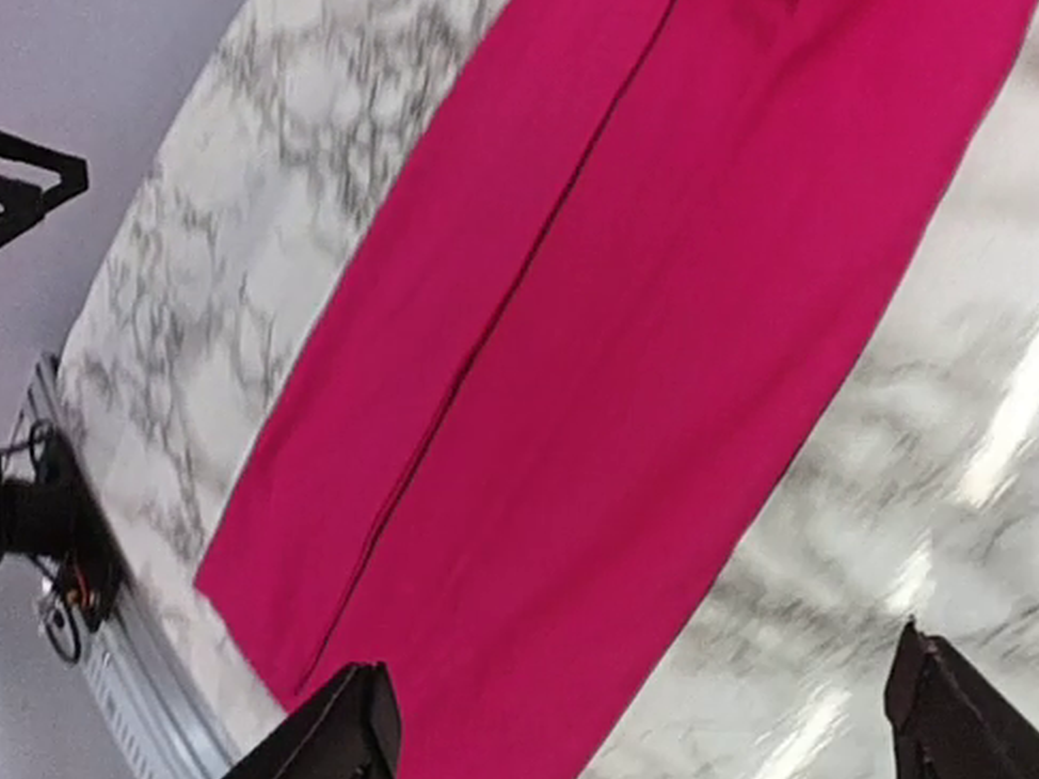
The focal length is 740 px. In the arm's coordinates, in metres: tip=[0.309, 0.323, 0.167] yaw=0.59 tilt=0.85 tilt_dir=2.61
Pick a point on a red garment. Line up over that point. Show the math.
Red garment: at (628, 263)
Going straight down, the gripper lands at: (834, 605)
Error right in the picture ≈ -0.075 m
Error up in the picture ≈ 0.137 m
Picture right, in the arm's axes = (cos(yaw), sin(yaw)) = (cos(0.59), sin(0.59)) = (0.831, 0.556)
Picture up, in the arm's axes = (-sin(yaw), cos(yaw)) = (-0.556, 0.831)
Move = error right · picture right + error up · picture up = -0.075 · (0.831, 0.556) + 0.137 · (-0.556, 0.831) = (-0.138, 0.072) m
New position = tip + move = (0.309, 0.323) + (-0.138, 0.072) = (0.171, 0.395) m
Distance to move = √((-0.138)² + 0.072²) = 0.156 m
Lined up already (within 0.02 m)? 0.156 ≥ 0.02, so no
